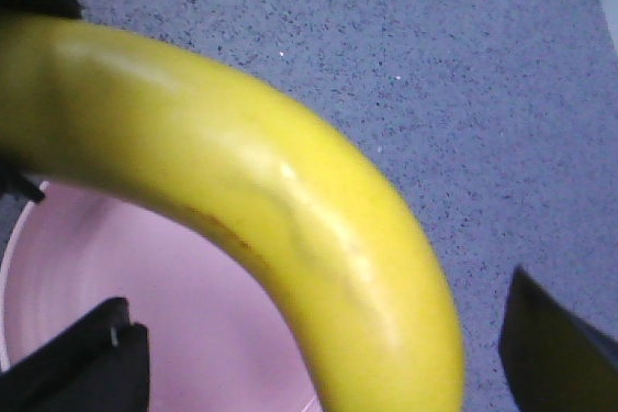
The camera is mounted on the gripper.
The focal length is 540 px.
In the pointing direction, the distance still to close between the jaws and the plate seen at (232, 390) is 13.4 centimeters.
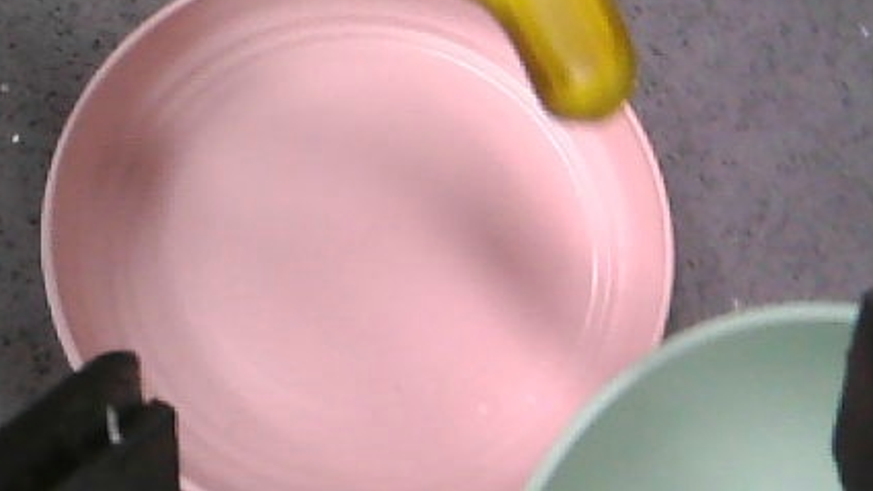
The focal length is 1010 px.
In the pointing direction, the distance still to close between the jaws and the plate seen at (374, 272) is 19.9 centimeters.
